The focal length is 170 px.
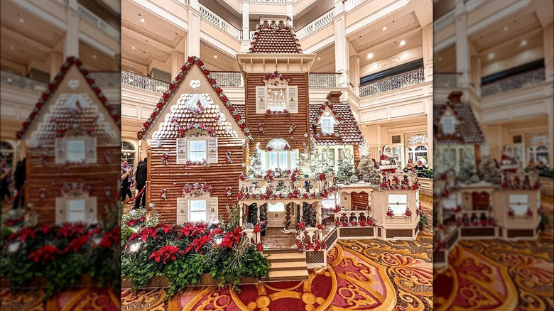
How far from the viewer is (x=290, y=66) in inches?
171

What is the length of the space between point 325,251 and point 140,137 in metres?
4.05

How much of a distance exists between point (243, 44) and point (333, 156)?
467 centimetres

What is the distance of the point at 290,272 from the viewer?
2777 millimetres

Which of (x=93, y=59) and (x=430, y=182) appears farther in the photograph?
(x=430, y=182)

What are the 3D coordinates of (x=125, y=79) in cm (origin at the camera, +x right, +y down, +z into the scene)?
(-379, -191, 436)

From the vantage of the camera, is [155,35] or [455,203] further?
[155,35]

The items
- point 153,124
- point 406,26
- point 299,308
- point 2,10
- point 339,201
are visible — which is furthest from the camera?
point 406,26

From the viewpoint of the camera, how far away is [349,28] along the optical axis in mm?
6148

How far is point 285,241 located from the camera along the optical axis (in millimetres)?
3316

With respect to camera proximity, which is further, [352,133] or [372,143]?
[372,143]

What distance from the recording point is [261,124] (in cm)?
420

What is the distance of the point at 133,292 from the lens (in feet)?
8.29

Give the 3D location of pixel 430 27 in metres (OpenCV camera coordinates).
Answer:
(4.89, -4.10, 5.57)

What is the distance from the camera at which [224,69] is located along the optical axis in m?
5.95

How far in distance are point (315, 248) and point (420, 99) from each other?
5.84 metres

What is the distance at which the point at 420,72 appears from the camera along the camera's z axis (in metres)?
5.58

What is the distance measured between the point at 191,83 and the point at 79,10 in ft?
10.8

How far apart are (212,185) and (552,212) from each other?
373cm

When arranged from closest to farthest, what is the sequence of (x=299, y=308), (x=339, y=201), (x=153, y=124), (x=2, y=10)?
(x=2, y=10) < (x=299, y=308) < (x=153, y=124) < (x=339, y=201)

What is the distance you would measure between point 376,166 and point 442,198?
182 inches

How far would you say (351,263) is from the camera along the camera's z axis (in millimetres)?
3117

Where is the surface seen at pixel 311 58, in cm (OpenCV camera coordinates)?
(82, -231, 415)
